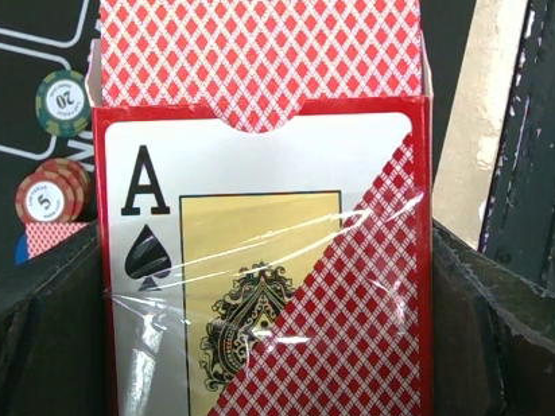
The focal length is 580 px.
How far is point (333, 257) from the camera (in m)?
0.11
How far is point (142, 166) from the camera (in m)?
0.11
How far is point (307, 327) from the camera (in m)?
0.11
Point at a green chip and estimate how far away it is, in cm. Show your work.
Location: (61, 94)
Opposite edges: (62, 70), (62, 136)
Span in pixels = 136 - 70 = 66 px
Actual span ~ 4.4 cm
Depth = focal length * actual span / span in pixels = 580 * 4.4 / 66 = 38.7 cm
